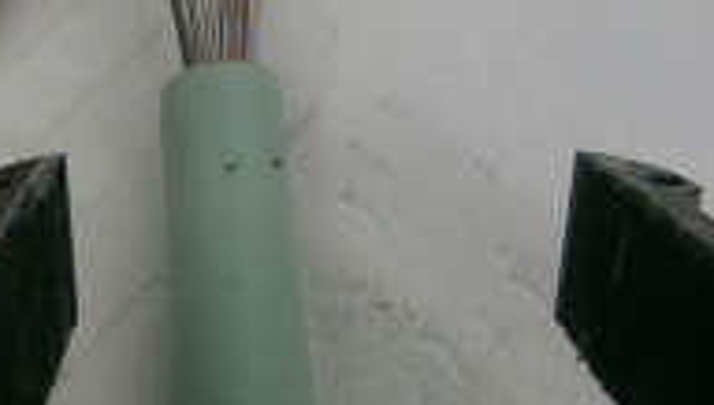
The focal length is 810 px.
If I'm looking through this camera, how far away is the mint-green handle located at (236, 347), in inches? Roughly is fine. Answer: 5 inches.
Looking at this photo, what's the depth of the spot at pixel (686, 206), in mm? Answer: 89 millimeters.
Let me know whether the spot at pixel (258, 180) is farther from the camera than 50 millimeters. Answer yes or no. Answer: Yes.
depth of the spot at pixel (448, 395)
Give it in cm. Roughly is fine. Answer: 14 centimeters.
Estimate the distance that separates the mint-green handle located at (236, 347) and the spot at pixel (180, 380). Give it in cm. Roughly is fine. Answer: 1 centimeter.
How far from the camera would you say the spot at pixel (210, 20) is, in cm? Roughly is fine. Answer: 17 centimeters.
